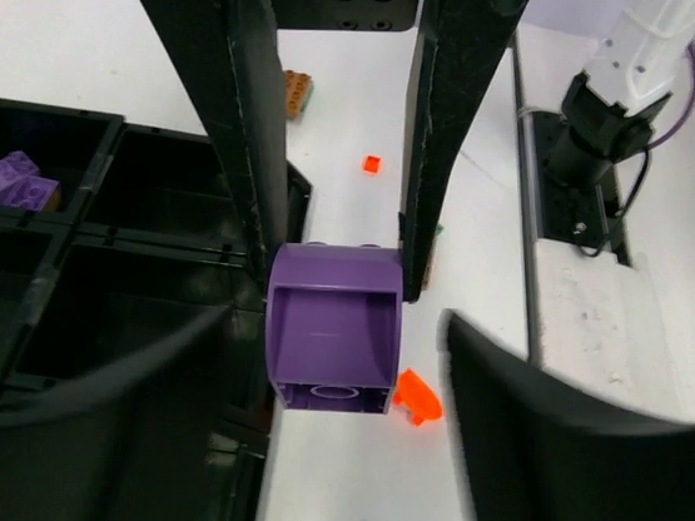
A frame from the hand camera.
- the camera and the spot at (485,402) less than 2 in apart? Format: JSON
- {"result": false}
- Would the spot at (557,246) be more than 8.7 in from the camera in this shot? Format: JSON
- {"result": true}
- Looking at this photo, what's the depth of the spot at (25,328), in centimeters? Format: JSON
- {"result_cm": 33.2}
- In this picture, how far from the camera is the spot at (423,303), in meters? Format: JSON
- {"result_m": 0.474}
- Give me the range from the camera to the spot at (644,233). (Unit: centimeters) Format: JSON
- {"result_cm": 56.7}
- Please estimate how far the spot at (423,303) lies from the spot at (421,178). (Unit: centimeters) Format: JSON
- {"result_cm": 37.5}
